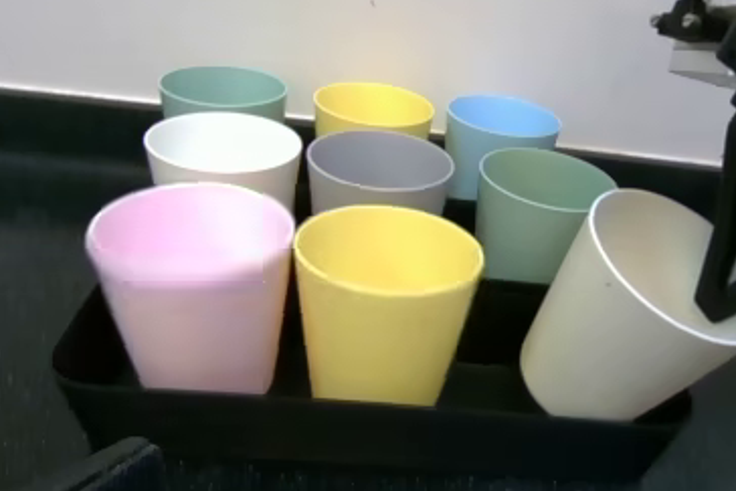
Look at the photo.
**Question:** If a crop mistakenly cut the white cup at 625,342 out of the photo, which half was kept, right or left?
[1] left
[2] right
**Answer:** [1] left

**Question:** From the middle of the image, which direction, right or left, should a sideways sweep go so that it meets the tray at 486,433 on its way to the border?
[1] right
[2] left
**Answer:** [1] right

**Question:** Should someone behind the camera, looking the same way, grab the pink cup at 185,241 with their right or left hand if they want to reach across their body?
[1] right
[2] left
**Answer:** [1] right

**Question:** If a printed copy of the photo were rotated by 180 degrees twice, where would the tray at 486,433 be, left or right?
[1] right
[2] left
**Answer:** [1] right

**Question:** Which side of the frame, right or left, would you cut away to lose the yellow cup at 387,259 while keeping the pink cup at 185,241?
[1] left
[2] right
**Answer:** [2] right

